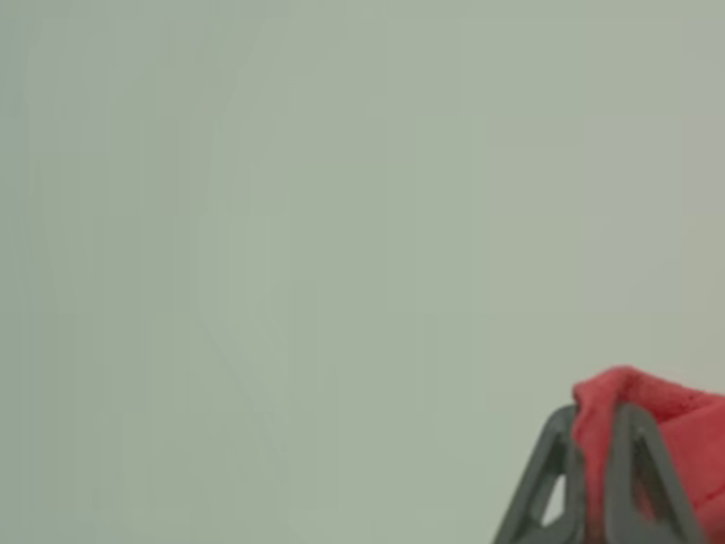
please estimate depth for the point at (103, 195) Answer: 44.5 cm
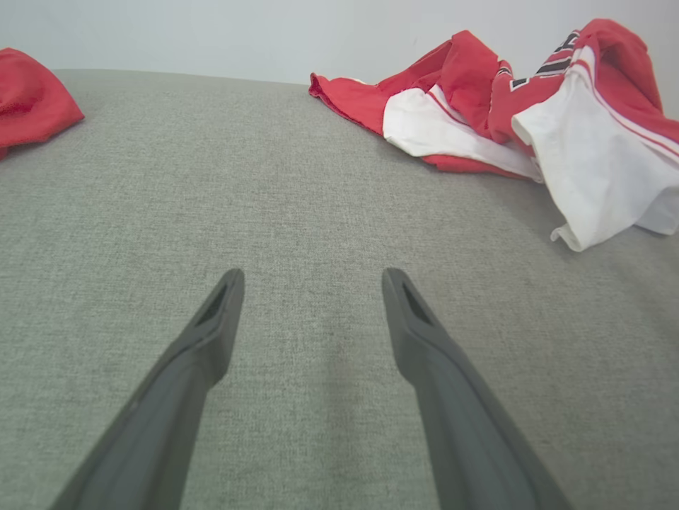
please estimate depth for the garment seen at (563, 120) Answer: 22.0 cm
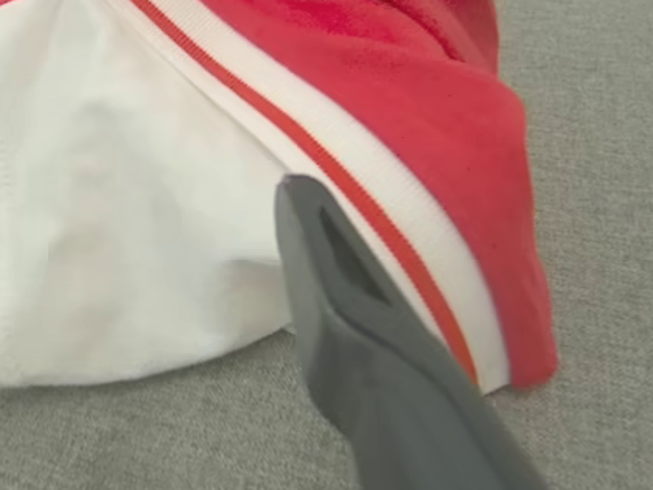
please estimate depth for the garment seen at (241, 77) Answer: 16.9 cm
